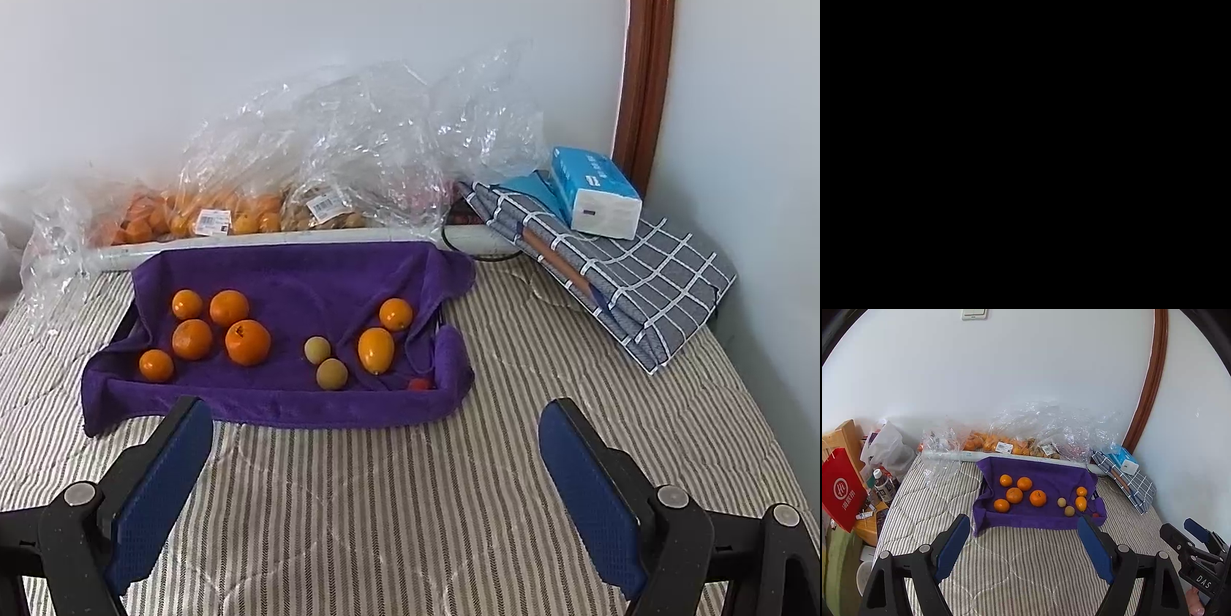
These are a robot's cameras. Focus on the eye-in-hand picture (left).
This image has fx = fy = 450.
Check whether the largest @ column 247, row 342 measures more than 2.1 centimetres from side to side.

yes

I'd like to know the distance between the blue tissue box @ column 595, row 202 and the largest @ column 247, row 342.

Close to 40 centimetres.

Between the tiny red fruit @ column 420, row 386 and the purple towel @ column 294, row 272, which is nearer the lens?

The tiny red fruit.

